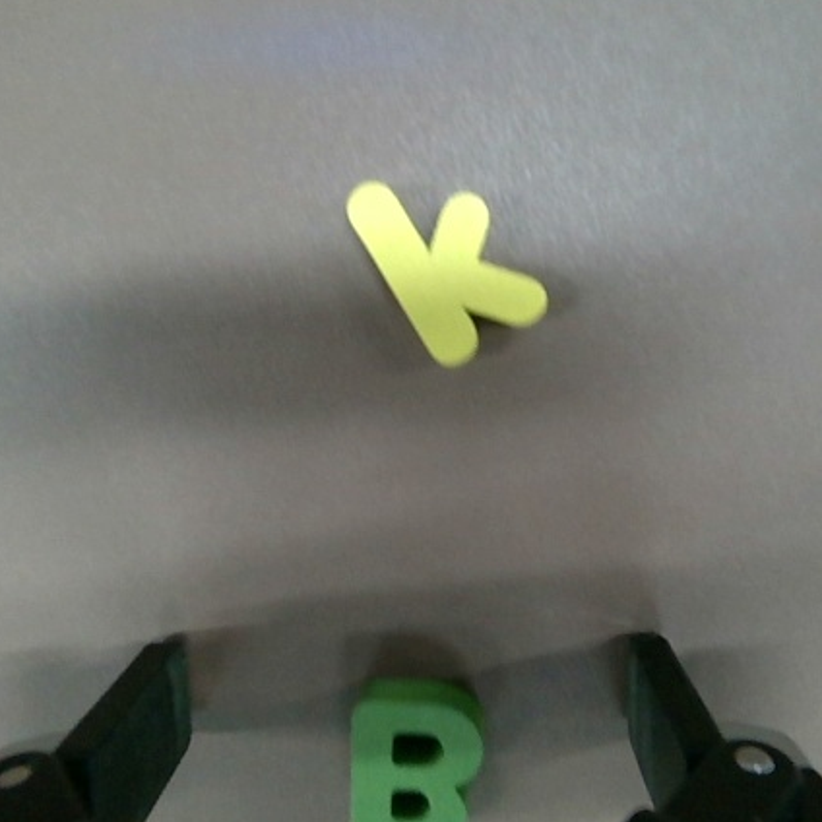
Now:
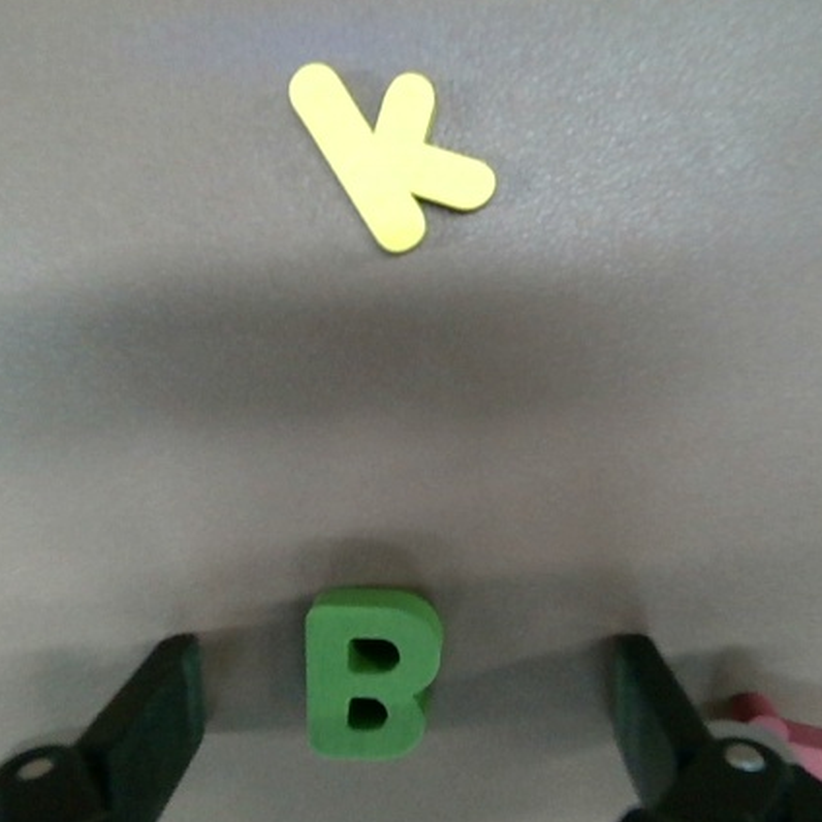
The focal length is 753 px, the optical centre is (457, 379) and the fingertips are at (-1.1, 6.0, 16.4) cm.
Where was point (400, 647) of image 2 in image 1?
[443, 741]
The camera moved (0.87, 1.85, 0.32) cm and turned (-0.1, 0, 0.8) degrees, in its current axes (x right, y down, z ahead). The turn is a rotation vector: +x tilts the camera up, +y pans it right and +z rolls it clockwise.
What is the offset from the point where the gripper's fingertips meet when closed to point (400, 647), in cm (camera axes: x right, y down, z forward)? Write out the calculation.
In image 1: (443, 741)
Lens distortion: small
With the camera's turn undone = (443, 741) rotated by (0.1, 0, -0.8) degrees = (448, 740)
Disparity in y = 740 - 647 = 93 px
Pixels from centre = 740 - 379 = 361 px
Depth = (focal length * move down - pixels from centre * move ahead) / disparity = (753 * 1.85 - 361 * 0.32) / 93 = (1393.05 - 115.52) / 93 = 1277.53 / 93 = 13.7 cm
Right of the camera = (x - centre x) * depth / focal length = (400 - 457) * 13.7 / 753 = -1.0 cm
Down from the camera = (y - centre y) * depth / focal length = (647 - 379) * 13.7 / 753 = 4.9 cm
Offset = (right, down, depth) - fingertips = (-1.0, 4.9, 13.7) - (-1.1, 6.0, 16.4) = (0.1, -1.1, -2.7) cm
Between the fingers? maybe
